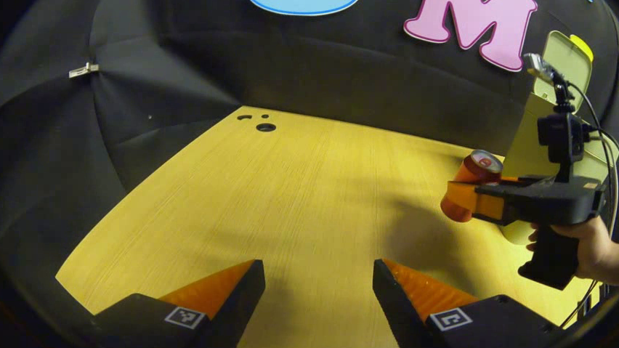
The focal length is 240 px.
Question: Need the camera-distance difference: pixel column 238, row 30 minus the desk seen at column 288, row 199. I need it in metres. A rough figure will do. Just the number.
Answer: 0.07

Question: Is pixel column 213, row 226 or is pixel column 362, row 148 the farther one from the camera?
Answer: pixel column 362, row 148

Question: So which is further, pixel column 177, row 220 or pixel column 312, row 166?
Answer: pixel column 312, row 166

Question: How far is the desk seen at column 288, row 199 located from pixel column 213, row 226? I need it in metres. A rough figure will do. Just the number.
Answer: 0.14

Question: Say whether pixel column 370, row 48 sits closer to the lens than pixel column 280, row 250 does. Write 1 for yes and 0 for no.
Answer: 0

